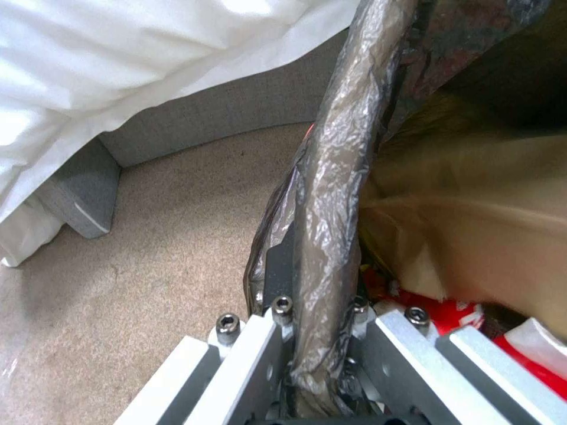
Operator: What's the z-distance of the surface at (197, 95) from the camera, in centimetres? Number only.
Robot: 57.7
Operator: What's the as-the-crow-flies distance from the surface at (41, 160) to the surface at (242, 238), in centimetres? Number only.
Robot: 32.4
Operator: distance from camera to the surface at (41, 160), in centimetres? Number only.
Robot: 43.8
